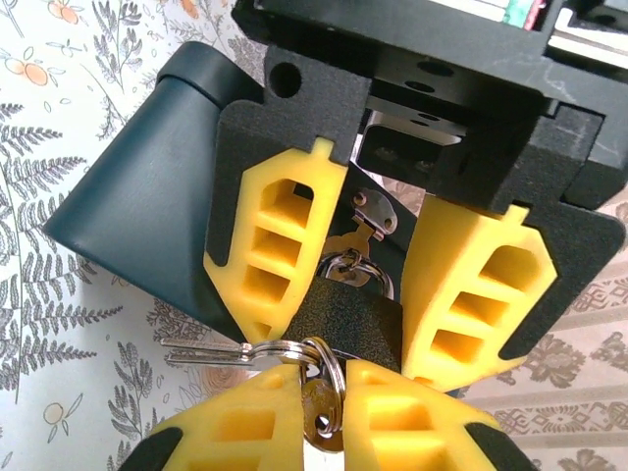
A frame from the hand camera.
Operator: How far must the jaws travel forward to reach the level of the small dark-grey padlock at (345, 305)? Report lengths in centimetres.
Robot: Approx. 1.4 cm.
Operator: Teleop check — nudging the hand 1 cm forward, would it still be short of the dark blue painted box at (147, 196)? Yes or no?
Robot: Yes
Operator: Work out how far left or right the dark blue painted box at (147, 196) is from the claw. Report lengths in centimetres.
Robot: Maybe 4.7 cm left.
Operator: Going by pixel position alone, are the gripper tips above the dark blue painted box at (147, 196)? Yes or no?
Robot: No.
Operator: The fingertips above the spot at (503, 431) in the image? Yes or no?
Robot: Yes.
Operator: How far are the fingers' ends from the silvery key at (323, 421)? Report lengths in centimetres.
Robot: 1.3 cm away.
